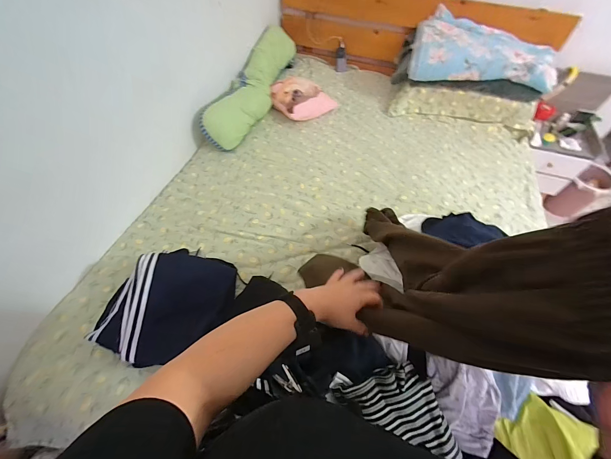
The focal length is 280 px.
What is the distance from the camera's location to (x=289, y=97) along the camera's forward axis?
1259 mm

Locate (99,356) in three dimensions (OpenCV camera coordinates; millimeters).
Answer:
(-527, 324, 705)

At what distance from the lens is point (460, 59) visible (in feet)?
3.805

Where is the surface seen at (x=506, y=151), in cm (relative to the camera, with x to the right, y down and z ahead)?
(89.5, -34.9, 122.7)

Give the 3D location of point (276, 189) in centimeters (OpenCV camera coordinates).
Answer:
(-11.2, -15.6, 107.5)

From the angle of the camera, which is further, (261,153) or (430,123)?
(430,123)

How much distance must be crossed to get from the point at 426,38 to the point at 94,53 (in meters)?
1.263

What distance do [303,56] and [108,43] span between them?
113.1 cm

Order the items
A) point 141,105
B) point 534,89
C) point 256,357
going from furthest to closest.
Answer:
point 534,89, point 141,105, point 256,357

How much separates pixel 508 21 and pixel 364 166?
891mm

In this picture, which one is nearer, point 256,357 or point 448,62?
point 256,357

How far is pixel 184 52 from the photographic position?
1007 millimetres

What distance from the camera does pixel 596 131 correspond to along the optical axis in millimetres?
1383

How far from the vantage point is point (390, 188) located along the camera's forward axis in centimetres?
110.7

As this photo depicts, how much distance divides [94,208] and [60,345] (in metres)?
0.405

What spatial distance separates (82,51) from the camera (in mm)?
684

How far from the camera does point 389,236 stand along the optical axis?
661 millimetres

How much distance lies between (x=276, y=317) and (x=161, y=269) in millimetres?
504

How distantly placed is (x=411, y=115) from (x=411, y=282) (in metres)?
1.080

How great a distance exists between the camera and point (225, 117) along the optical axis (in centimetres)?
115.8

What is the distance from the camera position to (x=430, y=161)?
1.177 metres

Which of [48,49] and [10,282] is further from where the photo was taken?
[10,282]

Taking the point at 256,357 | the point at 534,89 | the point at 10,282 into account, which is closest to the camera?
the point at 256,357
